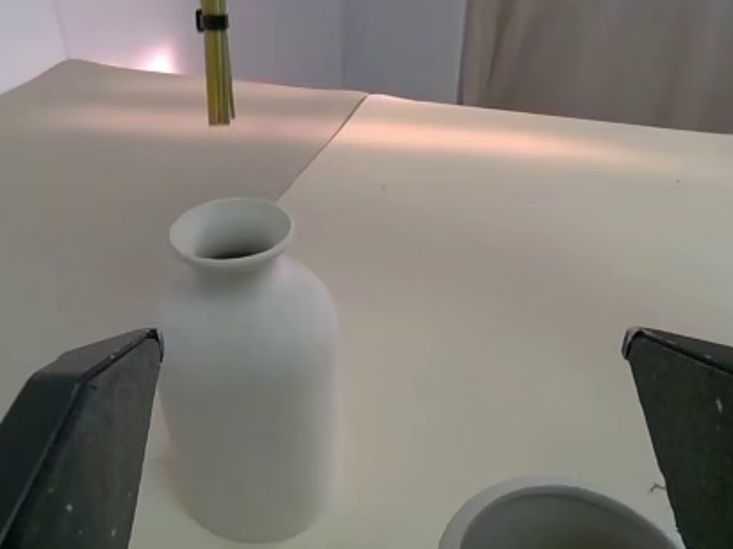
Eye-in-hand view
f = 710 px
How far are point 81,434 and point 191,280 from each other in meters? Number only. 0.193
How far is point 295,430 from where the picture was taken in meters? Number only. 0.288
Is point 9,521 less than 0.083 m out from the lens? yes
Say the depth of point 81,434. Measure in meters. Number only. 0.069
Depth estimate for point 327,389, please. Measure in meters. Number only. 0.295
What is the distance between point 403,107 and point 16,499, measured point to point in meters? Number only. 0.763
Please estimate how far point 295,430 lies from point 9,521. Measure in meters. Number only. 0.235
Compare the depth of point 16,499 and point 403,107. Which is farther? point 403,107
